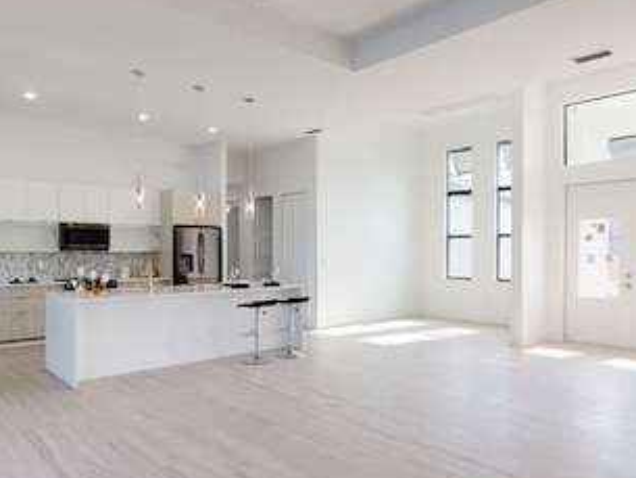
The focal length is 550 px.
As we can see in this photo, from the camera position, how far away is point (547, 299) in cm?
786

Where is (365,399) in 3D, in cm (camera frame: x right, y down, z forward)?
(41, 140, 475)

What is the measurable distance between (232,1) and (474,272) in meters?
6.54

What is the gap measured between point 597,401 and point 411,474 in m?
2.41

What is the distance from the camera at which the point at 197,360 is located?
6.31 m

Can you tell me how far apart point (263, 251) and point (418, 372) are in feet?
17.4

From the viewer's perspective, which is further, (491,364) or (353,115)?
(353,115)

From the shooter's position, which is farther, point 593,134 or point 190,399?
point 593,134

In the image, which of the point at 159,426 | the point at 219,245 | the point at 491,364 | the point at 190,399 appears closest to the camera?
the point at 159,426

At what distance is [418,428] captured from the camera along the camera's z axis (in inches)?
157

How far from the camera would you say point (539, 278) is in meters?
7.74

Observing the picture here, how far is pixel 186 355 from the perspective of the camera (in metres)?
6.23

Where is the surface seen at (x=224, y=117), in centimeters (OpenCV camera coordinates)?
(-131, -166, 751)

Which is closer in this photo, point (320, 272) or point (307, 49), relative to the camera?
point (307, 49)

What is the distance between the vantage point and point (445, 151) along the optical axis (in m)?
9.92

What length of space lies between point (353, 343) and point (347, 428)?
350 centimetres

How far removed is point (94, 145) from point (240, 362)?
168 inches

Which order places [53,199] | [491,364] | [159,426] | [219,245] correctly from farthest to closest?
1. [219,245]
2. [53,199]
3. [491,364]
4. [159,426]

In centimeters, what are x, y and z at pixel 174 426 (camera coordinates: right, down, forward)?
(-107, 139, 398)

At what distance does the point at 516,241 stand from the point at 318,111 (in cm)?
321

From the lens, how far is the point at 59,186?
7507 mm

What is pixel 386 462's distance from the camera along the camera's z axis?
337 centimetres

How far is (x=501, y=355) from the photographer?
668 cm
